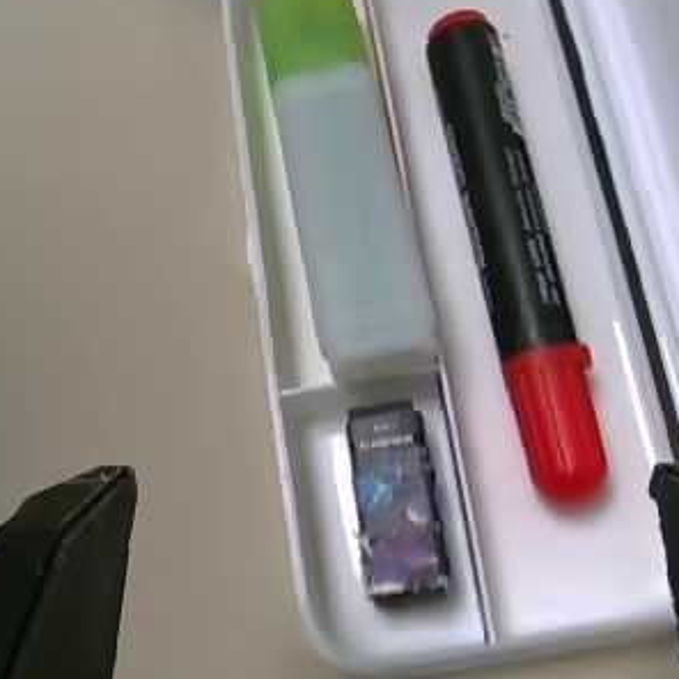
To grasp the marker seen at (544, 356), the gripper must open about 1.7 centimeters.
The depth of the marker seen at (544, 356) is 19.1 centimeters.
